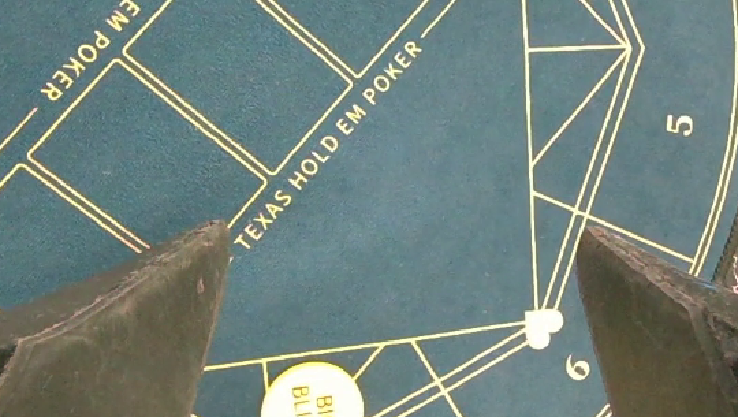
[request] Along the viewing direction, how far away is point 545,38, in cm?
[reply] ~29.9 cm
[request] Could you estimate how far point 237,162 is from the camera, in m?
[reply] ~0.286 m
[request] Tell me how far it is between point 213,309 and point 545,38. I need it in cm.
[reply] ~23.0 cm
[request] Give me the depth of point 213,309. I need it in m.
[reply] ~0.148 m
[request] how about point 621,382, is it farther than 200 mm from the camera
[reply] nope
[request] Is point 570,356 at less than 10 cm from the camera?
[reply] nope
